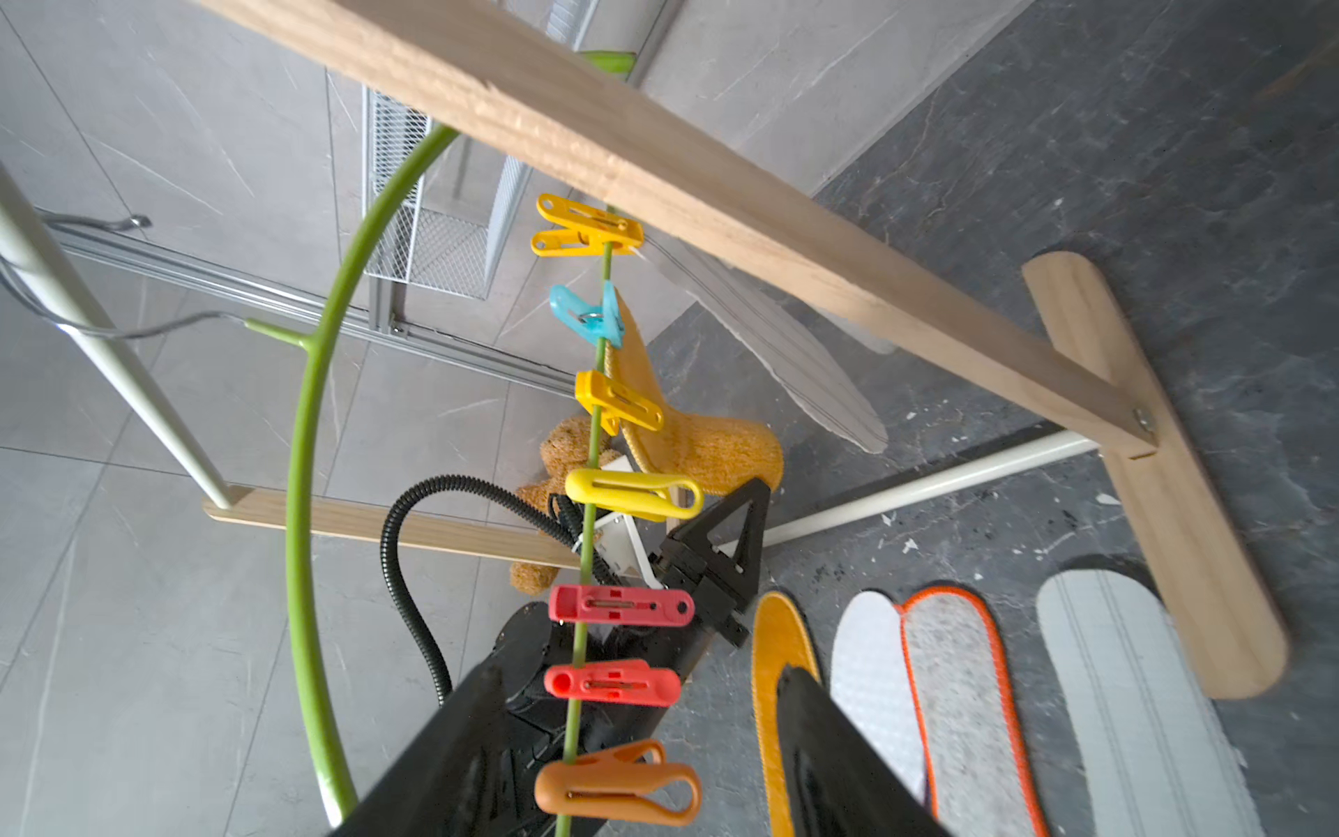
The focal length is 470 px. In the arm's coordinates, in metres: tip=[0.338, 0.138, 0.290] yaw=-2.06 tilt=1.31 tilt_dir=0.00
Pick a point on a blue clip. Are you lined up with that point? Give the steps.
Blue clip: at (607, 323)
Going straight down, the gripper lands at: (1175, 718)
Offset right in the image ≈ -0.073 m
Offset up in the image ≈ 0.159 m
Image right, in the arm's axes = (cos(yaw), sin(yaw)) = (cos(-2.06), sin(-2.06)) = (-0.470, -0.883)
Image up, in the arm's axes = (-sin(yaw), cos(yaw)) = (0.883, -0.470)
Move = offset right × image right + offset up × image up = -0.073 × (-0.470, -0.883) + 0.159 × (0.883, -0.470) = (0.175, -0.010) m
Target = tip + move = (0.338, 0.138) + (0.175, -0.010) = (0.513, 0.128) m
Distance to move = √(0.175² + (-0.010)²) = 0.175 m
Lined up (within 0.02 m)? 0.175 ≥ 0.02, so no
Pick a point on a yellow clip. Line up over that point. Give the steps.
Yellow clip: at (634, 495)
Going straight down, the gripper lands at: (1175, 718)
Offset right in the image ≈ -0.080 m
Offset up in the image ≈ 0.078 m
Image right, in the arm's axes = (cos(yaw), sin(yaw)) = (cos(-2.06), sin(-2.06)) = (-0.470, -0.883)
Image up, in the arm's axes = (-sin(yaw), cos(yaw)) = (0.883, -0.470)
Move = offset right × image right + offset up × image up = -0.080 × (-0.470, -0.883) + 0.078 × (0.883, -0.470) = (0.106, 0.034) m
Target = tip + move = (0.338, 0.138) + (0.106, 0.034) = (0.444, 0.172) m
Distance to move = √(0.106² + 0.034²) = 0.111 m
Already lined up (within 0.02 m)? 0.111 ≥ 0.02, so no
